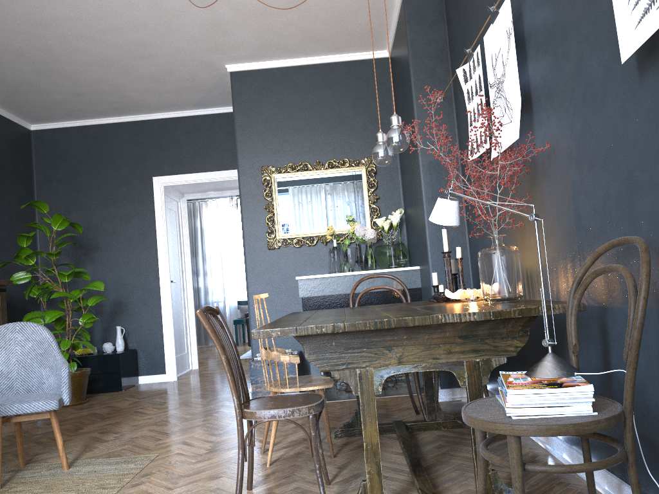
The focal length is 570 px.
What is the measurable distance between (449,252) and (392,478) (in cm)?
130

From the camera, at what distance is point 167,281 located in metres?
6.34

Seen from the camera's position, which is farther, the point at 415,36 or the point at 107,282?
the point at 107,282

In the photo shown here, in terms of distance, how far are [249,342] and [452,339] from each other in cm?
623

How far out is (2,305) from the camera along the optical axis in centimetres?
495

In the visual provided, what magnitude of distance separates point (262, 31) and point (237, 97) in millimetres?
792

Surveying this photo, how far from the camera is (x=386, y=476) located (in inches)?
99.1

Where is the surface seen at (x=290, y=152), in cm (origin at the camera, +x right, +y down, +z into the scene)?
(-36, -95, 526)

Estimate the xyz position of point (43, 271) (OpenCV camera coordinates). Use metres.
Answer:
(-3.21, 0.18, 6.40)

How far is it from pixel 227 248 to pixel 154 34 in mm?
6573

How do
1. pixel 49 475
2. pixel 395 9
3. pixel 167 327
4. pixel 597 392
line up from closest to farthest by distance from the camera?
pixel 597 392 → pixel 49 475 → pixel 395 9 → pixel 167 327

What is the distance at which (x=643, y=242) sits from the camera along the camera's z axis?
1.58m

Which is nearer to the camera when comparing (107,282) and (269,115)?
(269,115)

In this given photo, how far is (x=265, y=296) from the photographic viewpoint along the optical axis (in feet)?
9.46

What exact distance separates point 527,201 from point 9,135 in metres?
5.54

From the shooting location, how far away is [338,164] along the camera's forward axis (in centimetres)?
521

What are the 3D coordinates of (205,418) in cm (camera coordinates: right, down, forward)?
(-89, 117, 410)

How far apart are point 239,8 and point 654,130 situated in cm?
342

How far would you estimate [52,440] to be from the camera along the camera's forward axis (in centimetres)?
380

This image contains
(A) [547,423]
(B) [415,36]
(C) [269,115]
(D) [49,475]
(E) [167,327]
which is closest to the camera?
(A) [547,423]

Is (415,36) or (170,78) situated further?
(170,78)

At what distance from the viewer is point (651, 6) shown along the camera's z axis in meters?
1.44

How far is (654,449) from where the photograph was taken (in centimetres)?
180
